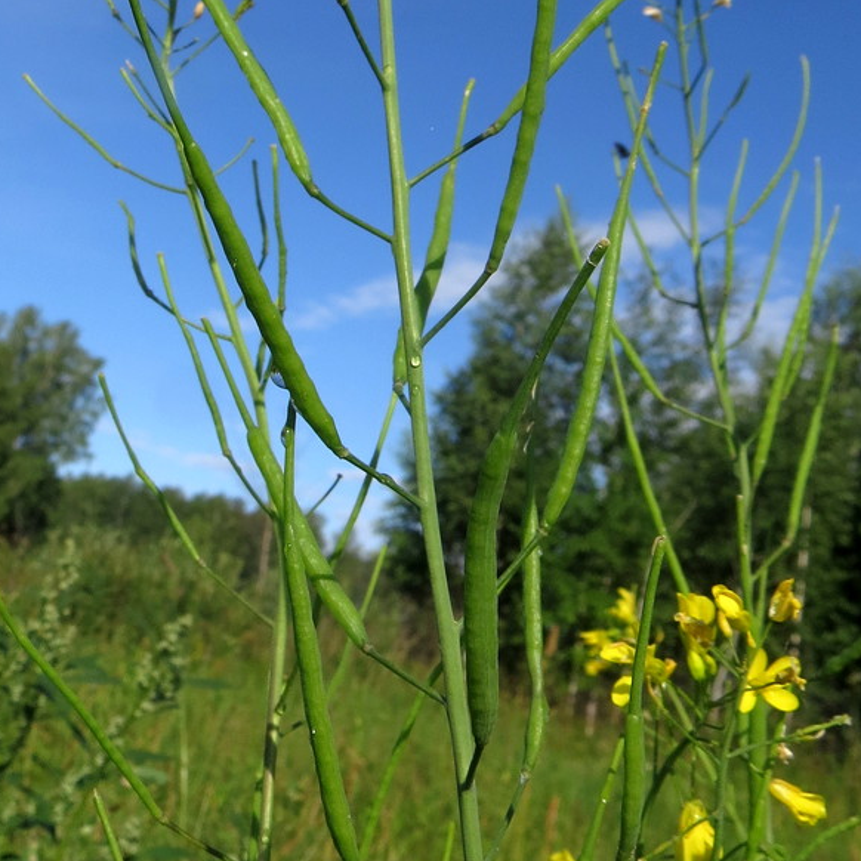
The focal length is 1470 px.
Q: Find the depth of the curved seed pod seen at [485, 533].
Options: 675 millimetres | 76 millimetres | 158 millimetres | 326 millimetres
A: 158 millimetres
